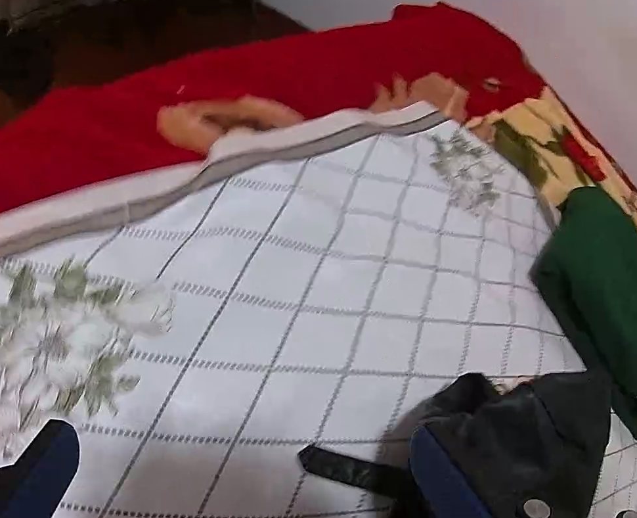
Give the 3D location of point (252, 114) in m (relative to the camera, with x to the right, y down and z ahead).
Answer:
(-0.069, -0.163, 0.426)

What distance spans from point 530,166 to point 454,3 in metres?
0.749

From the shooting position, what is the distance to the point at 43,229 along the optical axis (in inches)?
10.48

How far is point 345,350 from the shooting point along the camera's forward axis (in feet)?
1.083

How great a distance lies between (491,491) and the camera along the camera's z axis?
0.222 feet

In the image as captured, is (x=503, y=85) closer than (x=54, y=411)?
No

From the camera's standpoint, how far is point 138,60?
109.3 cm

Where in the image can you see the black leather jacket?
(502, 450)

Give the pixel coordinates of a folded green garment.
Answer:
(615, 306)

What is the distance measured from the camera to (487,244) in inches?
18.79

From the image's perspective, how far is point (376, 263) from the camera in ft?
1.285

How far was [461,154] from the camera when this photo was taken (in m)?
0.561

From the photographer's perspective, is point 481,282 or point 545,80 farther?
point 545,80

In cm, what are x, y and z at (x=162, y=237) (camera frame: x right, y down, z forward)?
(-12.7, -1.9, 31.2)

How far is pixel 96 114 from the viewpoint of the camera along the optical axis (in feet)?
1.121

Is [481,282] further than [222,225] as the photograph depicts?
Yes

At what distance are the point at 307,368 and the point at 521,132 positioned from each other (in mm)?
683

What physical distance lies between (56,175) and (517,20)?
124.5cm

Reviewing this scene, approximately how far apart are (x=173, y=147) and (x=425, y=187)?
29.9 cm

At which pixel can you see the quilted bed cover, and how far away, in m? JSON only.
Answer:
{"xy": [307, 306], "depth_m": 0.336}
